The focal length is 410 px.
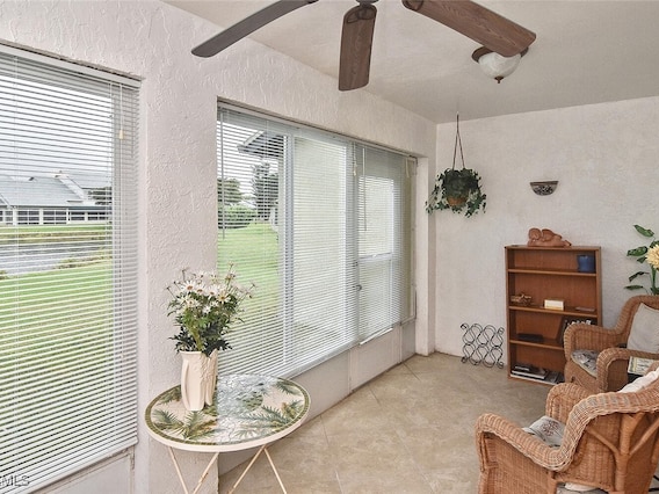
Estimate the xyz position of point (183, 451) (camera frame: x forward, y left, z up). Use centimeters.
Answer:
(206, 74, -104)

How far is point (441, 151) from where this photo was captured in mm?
4577

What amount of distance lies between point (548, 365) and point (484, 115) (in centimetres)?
256

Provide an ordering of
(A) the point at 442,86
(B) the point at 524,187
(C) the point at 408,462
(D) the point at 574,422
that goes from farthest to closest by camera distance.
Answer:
(B) the point at 524,187 → (A) the point at 442,86 → (C) the point at 408,462 → (D) the point at 574,422

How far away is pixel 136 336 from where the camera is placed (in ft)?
6.30

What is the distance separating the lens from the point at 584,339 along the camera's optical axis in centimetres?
332

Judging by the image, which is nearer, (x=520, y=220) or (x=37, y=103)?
(x=37, y=103)

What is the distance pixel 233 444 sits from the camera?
59.9 inches

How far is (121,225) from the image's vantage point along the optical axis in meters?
1.86

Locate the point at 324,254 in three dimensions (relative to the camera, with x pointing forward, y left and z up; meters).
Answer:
(3.13, 0.04, -0.06)

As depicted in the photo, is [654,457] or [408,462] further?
[408,462]

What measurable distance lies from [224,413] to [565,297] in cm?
348

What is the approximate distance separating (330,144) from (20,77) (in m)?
2.03

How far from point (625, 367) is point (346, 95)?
2728 millimetres

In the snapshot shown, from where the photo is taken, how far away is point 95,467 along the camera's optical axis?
1.78 metres

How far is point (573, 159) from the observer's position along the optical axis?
3.89 meters

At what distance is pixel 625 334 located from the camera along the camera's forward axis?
10.9 ft

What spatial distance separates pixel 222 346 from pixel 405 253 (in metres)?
2.76

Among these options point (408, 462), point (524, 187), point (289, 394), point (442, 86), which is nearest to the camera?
point (289, 394)

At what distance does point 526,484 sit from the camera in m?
1.76

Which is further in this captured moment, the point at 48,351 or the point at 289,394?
the point at 289,394

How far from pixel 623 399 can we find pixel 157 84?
2336 mm

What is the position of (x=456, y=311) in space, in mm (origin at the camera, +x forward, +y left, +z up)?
(4593, -1416, -719)
